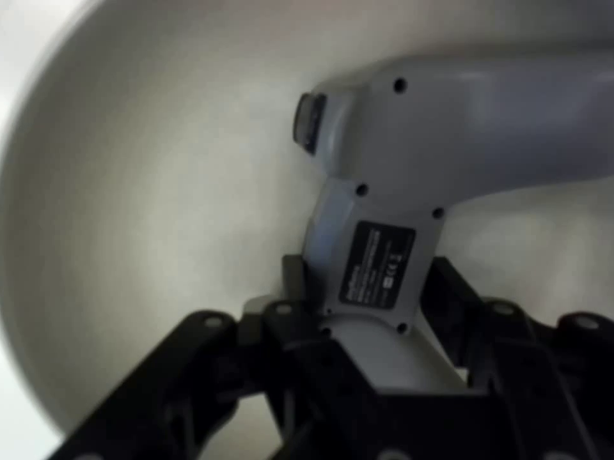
Checking the game controller at [414, 153] against the dish at [146, 198], the one with less depth is the game controller.
The depth at the surface at [23, 140] is 12.4 centimetres.
Looking at the surface at [137, 235] and the surface at [476, 339], what sits nearer the lens is the surface at [476, 339].
Ranking the surface at [277, 71] and the surface at [143, 59] by depth, the farther comes out as the surface at [277, 71].
